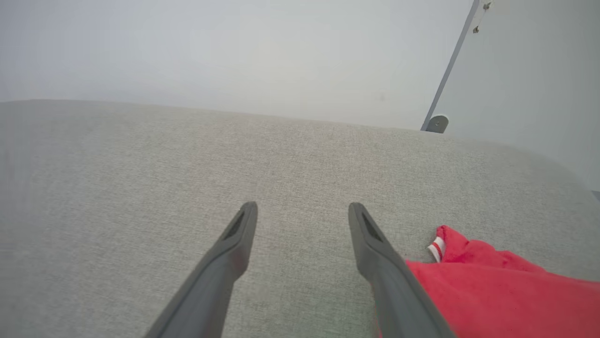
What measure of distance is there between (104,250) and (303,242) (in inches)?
6.68

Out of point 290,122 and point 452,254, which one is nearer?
point 452,254

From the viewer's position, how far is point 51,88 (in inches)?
25.48

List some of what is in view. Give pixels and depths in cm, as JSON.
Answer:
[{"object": "garment", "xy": [492, 291], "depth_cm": 13.9}]

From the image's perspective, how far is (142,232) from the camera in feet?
0.67

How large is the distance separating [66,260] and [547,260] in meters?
0.41

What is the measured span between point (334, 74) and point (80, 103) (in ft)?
1.61

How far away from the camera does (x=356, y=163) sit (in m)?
0.27

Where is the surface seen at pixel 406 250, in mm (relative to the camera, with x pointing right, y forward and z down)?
(88, 190, 54)

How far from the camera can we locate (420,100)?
46.8 centimetres

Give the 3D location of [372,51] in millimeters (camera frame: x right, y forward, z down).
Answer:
(134, 424, -247)

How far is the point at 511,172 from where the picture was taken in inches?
10.50

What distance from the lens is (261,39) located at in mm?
449

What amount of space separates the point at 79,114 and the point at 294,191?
409 mm

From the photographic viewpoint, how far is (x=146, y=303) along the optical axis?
165 mm

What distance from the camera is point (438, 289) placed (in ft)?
0.46

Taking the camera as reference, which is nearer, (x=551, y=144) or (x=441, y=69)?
(x=441, y=69)
